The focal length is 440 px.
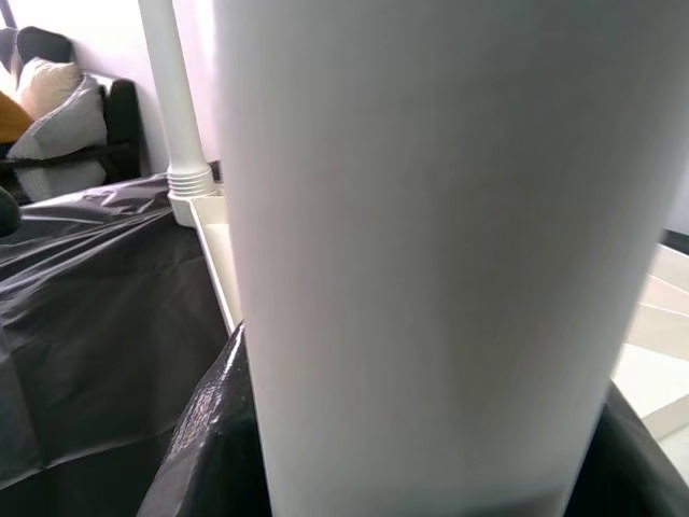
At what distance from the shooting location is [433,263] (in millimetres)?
49

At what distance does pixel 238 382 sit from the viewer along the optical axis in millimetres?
65

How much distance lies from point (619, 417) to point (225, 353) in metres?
0.062

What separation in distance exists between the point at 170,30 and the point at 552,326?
530mm

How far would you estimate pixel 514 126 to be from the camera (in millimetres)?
43

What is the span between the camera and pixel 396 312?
5.1 centimetres

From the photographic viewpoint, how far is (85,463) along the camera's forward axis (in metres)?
0.186

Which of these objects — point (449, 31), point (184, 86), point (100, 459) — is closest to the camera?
point (449, 31)

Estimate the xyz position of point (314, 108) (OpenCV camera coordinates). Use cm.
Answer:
(-0.3, -1.5, 4.5)

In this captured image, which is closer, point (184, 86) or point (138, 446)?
point (138, 446)

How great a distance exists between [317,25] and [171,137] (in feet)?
1.672

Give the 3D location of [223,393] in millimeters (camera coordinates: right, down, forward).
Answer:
(-18, 21, 64)

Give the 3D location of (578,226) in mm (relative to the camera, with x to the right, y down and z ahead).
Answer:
(26, -3, 48)

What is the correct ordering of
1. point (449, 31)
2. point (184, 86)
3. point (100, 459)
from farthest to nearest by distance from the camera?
point (184, 86), point (100, 459), point (449, 31)

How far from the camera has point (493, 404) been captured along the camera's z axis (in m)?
0.056

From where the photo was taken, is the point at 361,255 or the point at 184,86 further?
the point at 184,86

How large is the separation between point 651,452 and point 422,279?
4.4cm

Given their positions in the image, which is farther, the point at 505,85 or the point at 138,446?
the point at 138,446

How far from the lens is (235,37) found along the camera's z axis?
46mm

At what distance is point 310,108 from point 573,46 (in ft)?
0.085

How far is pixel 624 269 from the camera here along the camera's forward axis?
0.053 meters

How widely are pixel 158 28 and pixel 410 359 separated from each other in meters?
0.519

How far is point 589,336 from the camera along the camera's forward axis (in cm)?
5.5
